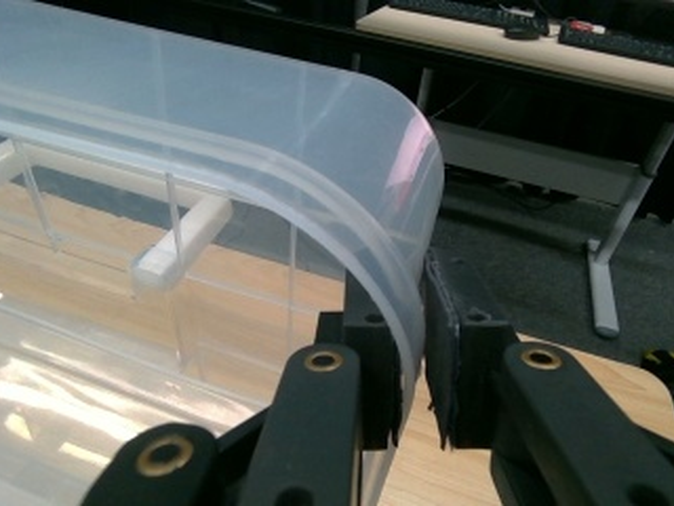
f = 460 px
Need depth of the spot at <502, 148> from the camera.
1.56 m.
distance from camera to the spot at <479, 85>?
1.68 m.
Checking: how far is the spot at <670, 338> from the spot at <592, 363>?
1.27 m.
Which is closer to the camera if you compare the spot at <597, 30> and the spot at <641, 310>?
The spot at <597, 30>.
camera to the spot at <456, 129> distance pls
1.59 m.
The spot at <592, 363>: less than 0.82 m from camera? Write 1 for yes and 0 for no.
1
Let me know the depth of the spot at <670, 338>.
1.38 m.
